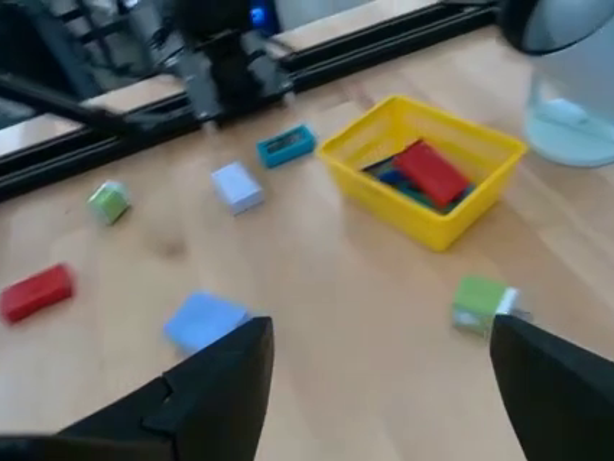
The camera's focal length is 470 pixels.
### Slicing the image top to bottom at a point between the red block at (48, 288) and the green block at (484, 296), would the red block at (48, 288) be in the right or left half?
left

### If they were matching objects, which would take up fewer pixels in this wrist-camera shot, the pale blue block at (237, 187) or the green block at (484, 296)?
the pale blue block

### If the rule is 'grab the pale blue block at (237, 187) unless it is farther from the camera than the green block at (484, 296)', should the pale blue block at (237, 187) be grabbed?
no

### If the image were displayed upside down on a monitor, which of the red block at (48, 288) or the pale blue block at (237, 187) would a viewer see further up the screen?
the red block

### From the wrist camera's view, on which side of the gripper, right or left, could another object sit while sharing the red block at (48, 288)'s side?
left

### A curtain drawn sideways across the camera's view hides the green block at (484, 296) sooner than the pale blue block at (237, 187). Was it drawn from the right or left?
right

